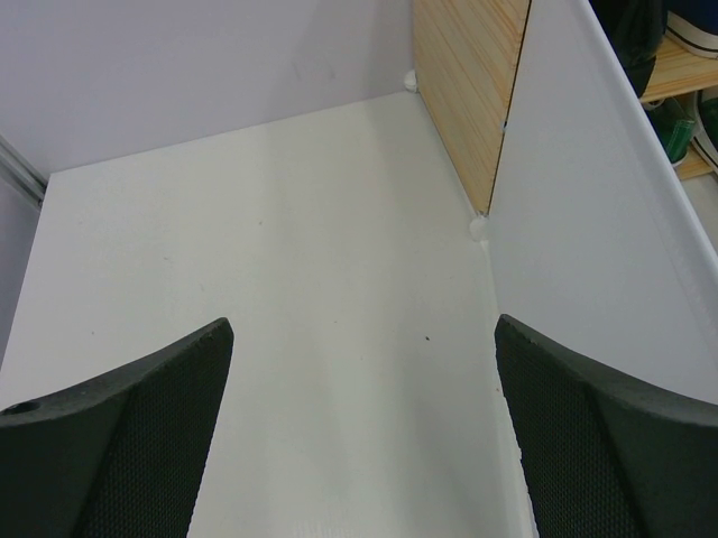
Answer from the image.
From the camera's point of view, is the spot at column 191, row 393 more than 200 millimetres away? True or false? False.
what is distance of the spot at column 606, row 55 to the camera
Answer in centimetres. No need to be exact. 21 centimetres.
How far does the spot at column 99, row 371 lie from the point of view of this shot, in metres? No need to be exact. 0.49 metres.
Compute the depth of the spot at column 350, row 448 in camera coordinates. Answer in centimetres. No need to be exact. 42 centimetres.
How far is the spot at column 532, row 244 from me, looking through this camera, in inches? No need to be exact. 15 inches.
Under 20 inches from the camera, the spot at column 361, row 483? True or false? True.
